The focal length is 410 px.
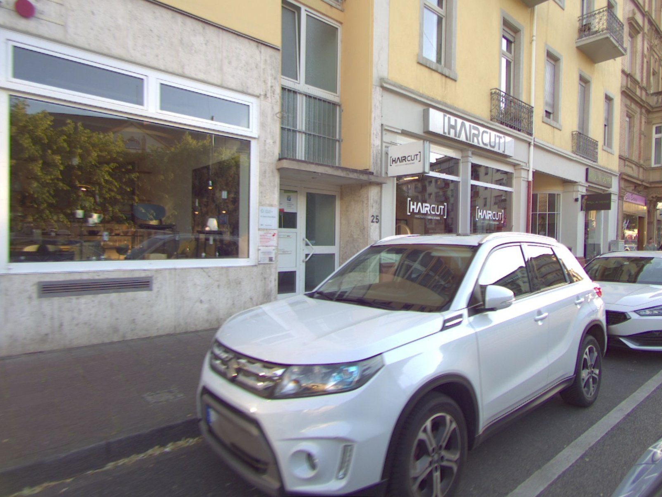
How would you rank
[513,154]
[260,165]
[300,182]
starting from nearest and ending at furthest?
[260,165]
[300,182]
[513,154]

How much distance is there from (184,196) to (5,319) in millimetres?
4978

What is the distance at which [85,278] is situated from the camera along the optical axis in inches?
198

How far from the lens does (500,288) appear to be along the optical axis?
11.8ft

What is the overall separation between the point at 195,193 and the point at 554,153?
38.7 feet

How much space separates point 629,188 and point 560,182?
6187mm

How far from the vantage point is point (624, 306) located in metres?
5.46

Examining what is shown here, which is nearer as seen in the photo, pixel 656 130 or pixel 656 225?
pixel 656 130

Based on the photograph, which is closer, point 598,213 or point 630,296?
point 630,296

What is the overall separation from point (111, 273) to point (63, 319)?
28.1 inches

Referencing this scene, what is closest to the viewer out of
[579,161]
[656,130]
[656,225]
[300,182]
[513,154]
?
[300,182]

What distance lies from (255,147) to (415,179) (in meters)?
11.0

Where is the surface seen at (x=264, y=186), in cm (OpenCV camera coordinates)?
(-107, -95, 663)

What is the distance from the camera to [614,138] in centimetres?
1795

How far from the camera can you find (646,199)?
830 inches

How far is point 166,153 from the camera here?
33.1ft

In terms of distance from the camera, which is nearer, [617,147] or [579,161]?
[579,161]

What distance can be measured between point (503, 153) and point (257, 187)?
804 centimetres

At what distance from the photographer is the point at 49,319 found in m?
4.81

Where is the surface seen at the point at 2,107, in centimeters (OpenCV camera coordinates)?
(-362, -149, 451)

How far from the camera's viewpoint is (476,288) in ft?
12.7

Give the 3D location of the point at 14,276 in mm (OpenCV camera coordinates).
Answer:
(-3549, 307, 4610)

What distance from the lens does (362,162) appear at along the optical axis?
8292 mm
